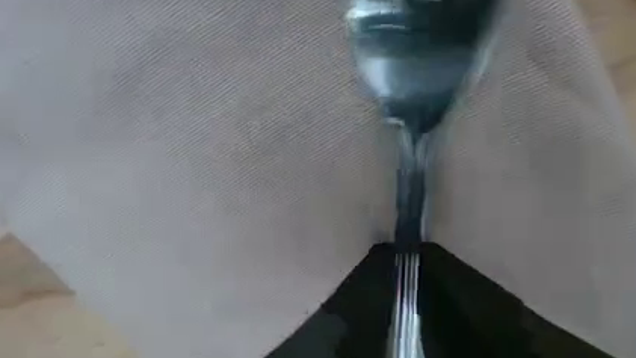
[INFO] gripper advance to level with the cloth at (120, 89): 1.2 cm
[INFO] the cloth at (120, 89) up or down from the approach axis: Up
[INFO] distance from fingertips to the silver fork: 5.4 cm
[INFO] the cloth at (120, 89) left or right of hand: Left
